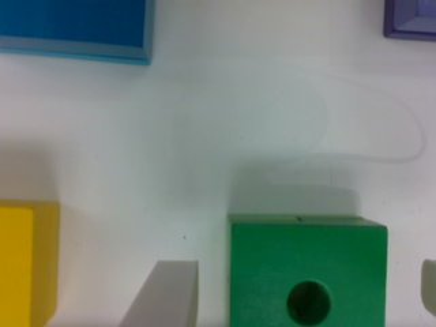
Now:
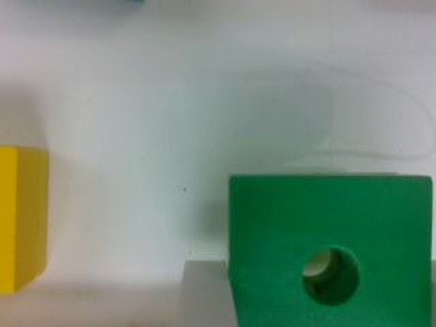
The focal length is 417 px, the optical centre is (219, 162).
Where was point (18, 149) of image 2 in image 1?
[34, 209]
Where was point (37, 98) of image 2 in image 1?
[49, 155]
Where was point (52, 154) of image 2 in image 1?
[63, 206]
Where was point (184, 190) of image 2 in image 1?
[184, 237]
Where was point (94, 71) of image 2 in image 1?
[102, 129]
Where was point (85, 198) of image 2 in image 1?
[92, 245]
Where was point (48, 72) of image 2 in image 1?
[59, 131]
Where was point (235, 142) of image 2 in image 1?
[230, 193]
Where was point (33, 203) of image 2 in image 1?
[46, 254]
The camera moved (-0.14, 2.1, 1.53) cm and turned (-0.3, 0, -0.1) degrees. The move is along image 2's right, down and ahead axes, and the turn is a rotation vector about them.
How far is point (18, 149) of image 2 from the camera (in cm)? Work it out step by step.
Same point in image 1: (34, 209)
Lens distortion: small
With the camera's turn undone = (34, 209) rotated by (0.3, 0, 0.1) degrees = (34, 206)
Shift in y = 206 - 149 = 57 px
Pixels from centre = 206 - 162 = 44 px
Depth = (focal length * move down - pixels from centre * move ahead) / shift = (417 * 2.1 - 44 * 1.53) / 57 = (875.7 - 67.32) / 57 = 808.38 / 57 = 14.2 cm
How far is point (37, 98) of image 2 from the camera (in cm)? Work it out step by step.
Same point in image 1: (49, 155)
Lens distortion: small
With the camera's turn undone = (49, 155) rotated by (0.3, 0, 0.1) degrees = (49, 153)
Shift in y = 153 - 98 = 55 px
Pixels from centre = 153 - 162 = -9 px
Depth = (focal length * move down - pixels from centre * move ahead) / shift = (417 * 2.1 - (-9) * 1.53) / 55 = (875.7 - (-13.77)) / 55 = 889.47 / 55 = 16.2 cm
